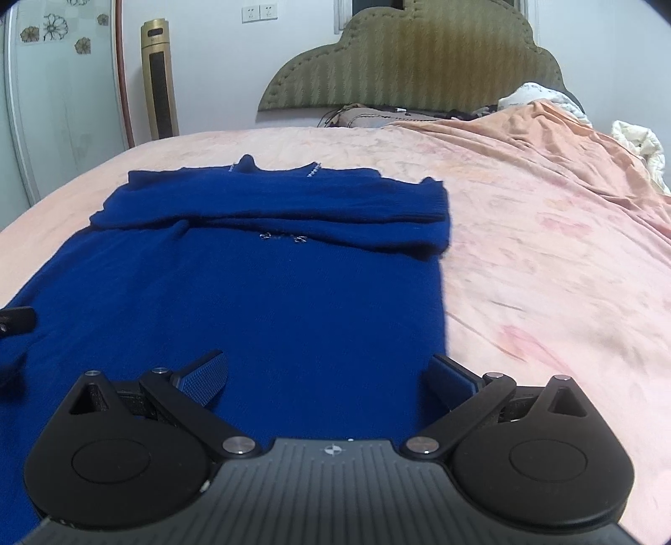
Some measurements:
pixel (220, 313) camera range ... 19.4 cm.
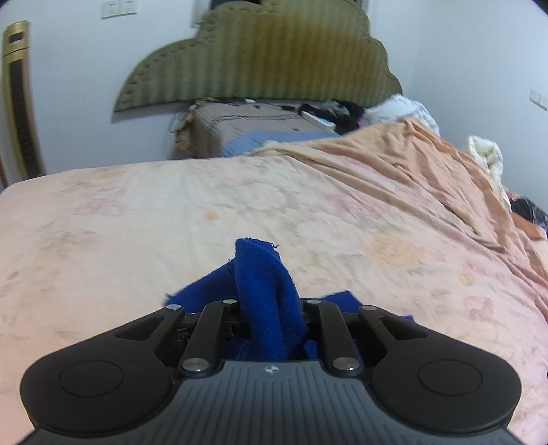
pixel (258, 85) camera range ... 124.9 cm.
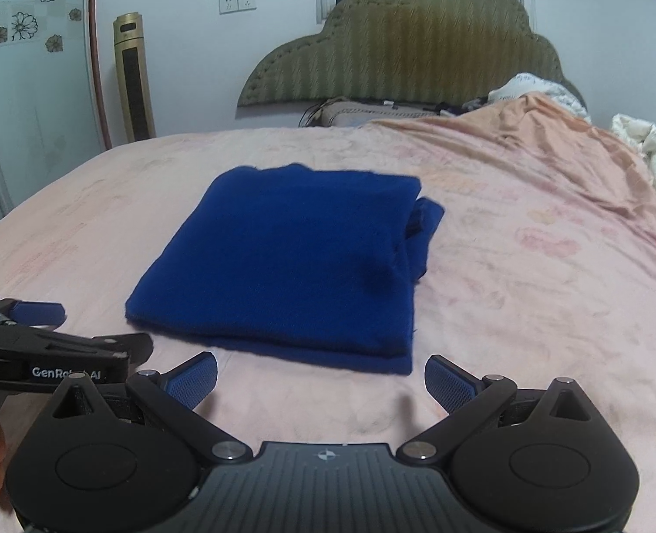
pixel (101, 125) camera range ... 125.1 cm.
